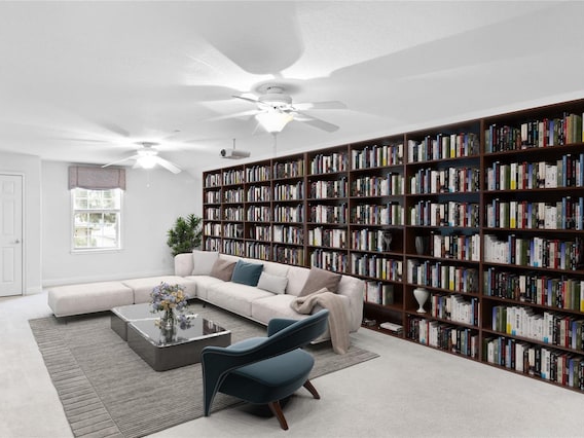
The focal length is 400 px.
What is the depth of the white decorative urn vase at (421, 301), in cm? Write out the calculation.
Edge pixels: (420, 287), (422, 313)
Physical span ≈ 27.8 cm
Span in pixels = √((422 - 420)² + (313 - 287)²) = 26 px
Depth = focal length × physical span / span in pixels = 400 × 27.8 / 26 = 427.7 cm
